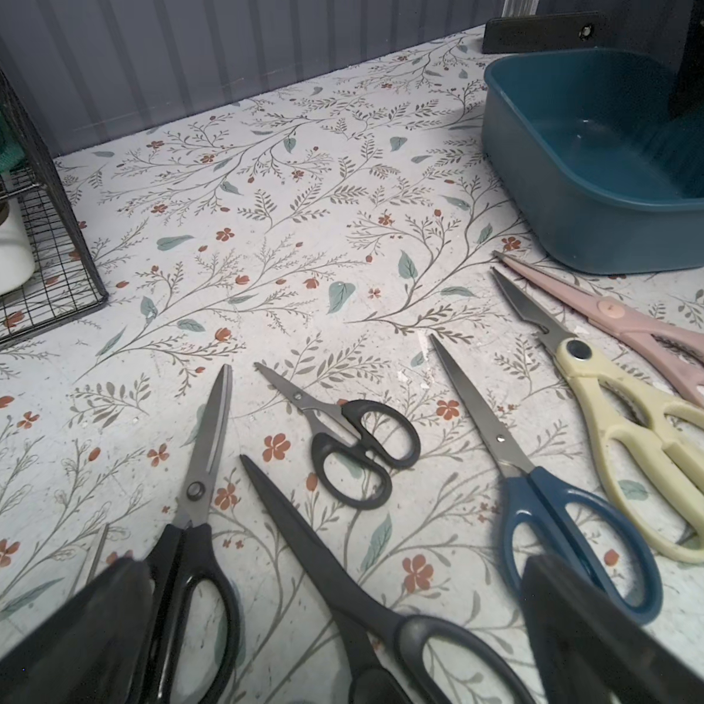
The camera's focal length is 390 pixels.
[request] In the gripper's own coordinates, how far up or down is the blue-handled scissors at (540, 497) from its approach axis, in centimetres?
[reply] down 6.3 cm
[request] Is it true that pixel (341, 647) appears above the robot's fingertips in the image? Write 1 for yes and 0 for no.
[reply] 0
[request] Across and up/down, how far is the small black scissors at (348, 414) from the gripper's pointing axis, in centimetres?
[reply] right 1.1 cm and down 4.9 cm
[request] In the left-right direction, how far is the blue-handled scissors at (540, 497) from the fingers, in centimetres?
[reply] right 10.5 cm
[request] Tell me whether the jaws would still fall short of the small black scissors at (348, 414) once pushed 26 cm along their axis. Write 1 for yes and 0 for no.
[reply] 0
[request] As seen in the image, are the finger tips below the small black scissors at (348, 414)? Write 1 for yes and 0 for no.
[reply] 1
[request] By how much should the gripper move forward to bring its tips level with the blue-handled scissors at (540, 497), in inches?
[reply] about 3.3 in
